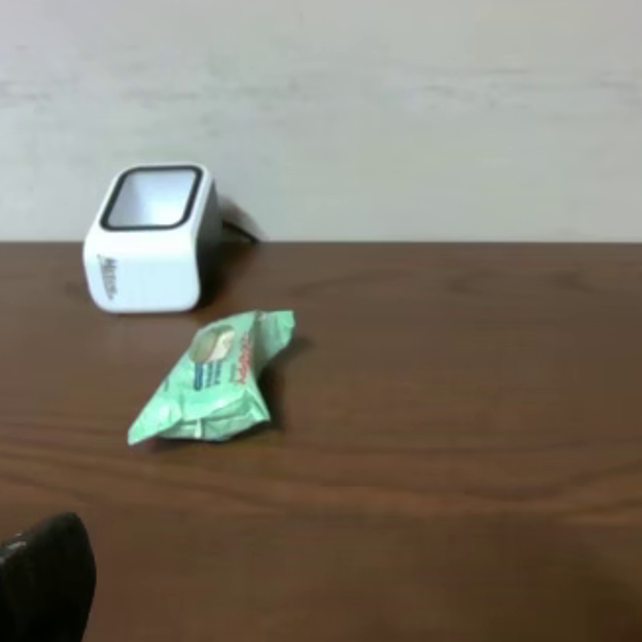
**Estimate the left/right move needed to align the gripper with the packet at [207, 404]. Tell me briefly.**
About 0.112 m left.

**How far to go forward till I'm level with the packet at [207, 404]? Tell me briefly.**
Approximately 0.234 m.

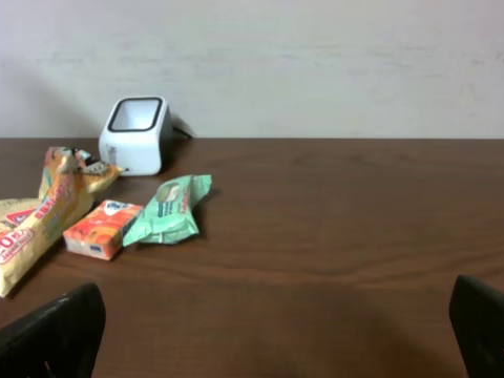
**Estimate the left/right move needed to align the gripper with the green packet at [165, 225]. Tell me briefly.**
About 0.111 m left.

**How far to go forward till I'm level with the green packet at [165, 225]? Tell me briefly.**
Approximately 0.233 m.

